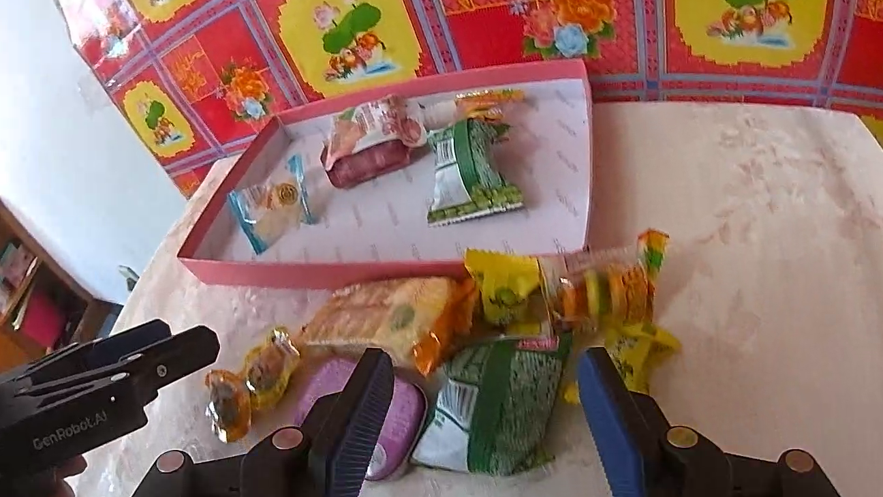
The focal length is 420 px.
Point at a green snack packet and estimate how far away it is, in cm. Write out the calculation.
Position in the image: (470, 189)
Endpoints: (457, 122), (477, 217)
Size in the image = √((477 - 457)² + (217 - 122)²) = 97 px
Actual size ≈ 5.4 cm
Distance from the camera = focal length · actual size / size in the image = 420 · 5.4 / 97 = 23.4 cm
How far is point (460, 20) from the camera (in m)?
0.259
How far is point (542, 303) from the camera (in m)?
0.165
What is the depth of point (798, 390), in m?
0.131
